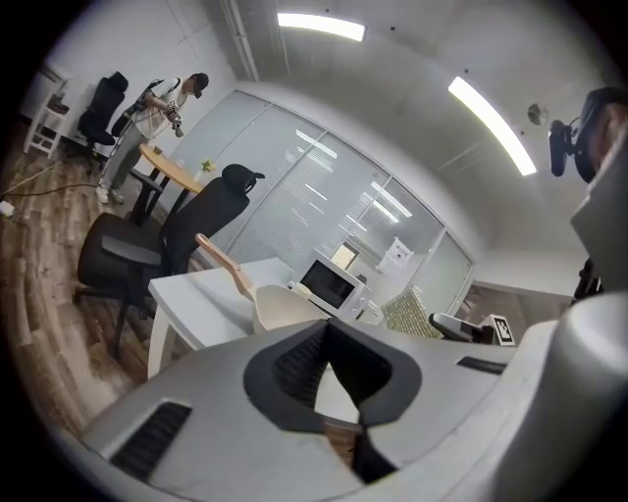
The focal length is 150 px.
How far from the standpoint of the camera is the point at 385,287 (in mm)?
1704

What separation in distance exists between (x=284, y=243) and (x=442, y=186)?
2514 mm

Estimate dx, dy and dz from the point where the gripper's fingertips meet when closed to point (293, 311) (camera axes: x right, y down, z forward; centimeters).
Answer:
(-10.0, 17.1, 36.8)

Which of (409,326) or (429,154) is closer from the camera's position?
(409,326)

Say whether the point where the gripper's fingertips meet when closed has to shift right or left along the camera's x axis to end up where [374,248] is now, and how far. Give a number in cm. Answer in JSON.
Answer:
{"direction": "right", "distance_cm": 64.2}

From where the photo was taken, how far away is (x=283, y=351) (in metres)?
0.061

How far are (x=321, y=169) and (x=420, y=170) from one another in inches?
59.91

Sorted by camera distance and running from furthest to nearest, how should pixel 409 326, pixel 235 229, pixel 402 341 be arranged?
pixel 235 229 > pixel 409 326 > pixel 402 341

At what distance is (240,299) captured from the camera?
0.408 metres

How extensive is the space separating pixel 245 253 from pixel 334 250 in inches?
41.24

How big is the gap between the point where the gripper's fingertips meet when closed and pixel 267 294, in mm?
342

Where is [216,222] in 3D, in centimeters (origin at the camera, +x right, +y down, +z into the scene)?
(-48.7, -11.2, 60.2)

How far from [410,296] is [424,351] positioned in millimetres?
249

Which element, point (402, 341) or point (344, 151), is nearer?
point (402, 341)

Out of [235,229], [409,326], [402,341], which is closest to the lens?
[402,341]

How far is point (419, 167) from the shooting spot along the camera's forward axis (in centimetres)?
186.1

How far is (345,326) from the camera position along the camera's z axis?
8.7 cm

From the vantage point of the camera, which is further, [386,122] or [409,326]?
[386,122]

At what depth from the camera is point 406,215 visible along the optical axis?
70.43 inches

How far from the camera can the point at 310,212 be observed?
5.663 ft

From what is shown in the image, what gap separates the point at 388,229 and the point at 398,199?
467 mm

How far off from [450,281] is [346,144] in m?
2.420

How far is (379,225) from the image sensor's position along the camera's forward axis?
176.1cm

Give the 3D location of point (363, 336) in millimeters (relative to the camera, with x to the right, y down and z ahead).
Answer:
(24, 51, 73)

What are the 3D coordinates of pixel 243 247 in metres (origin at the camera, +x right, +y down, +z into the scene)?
(-0.916, 0.019, 1.643)

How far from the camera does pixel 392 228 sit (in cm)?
176.6

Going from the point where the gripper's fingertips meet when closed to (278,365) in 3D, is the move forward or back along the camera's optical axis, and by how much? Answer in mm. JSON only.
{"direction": "back", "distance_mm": 56}
